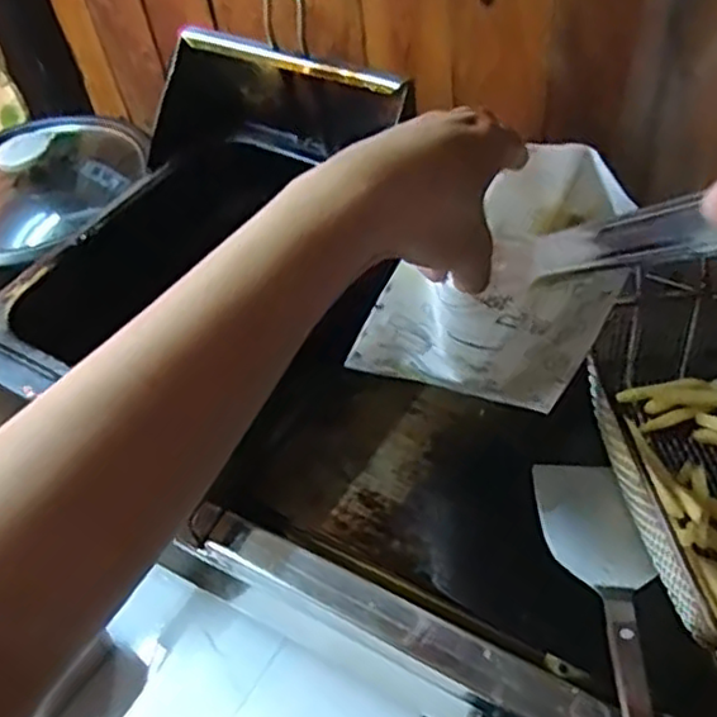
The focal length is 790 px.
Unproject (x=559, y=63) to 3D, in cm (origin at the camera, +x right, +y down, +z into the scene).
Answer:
(16.5, -24.0, 65.2)

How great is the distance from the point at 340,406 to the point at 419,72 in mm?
353

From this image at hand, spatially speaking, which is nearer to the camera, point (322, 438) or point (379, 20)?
point (322, 438)

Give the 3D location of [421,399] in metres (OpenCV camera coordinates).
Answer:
(0.044, 0.029, 0.543)

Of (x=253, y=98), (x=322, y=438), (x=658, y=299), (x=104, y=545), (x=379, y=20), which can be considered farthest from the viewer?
(x=379, y=20)

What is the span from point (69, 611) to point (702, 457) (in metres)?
0.381

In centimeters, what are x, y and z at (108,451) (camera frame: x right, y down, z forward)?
(-7.5, 2.8, 24.0)

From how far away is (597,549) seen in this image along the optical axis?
462mm

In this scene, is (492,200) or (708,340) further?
(708,340)

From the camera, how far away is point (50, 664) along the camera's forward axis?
9.67 inches

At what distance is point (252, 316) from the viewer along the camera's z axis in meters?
0.258

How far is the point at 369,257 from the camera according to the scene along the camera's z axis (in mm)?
284

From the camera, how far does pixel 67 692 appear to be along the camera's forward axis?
1.963ft

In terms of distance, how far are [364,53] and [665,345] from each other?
41.7 centimetres

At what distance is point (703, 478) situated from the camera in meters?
0.459

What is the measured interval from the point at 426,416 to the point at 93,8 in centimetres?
64.5

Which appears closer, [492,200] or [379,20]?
[492,200]

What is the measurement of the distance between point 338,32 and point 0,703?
665 mm

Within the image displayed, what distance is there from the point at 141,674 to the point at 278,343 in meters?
0.433

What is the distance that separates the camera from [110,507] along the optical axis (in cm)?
24.4

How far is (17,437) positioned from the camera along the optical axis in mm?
245

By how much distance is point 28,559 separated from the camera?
230 mm

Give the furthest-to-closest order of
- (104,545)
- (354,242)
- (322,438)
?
(322,438), (354,242), (104,545)
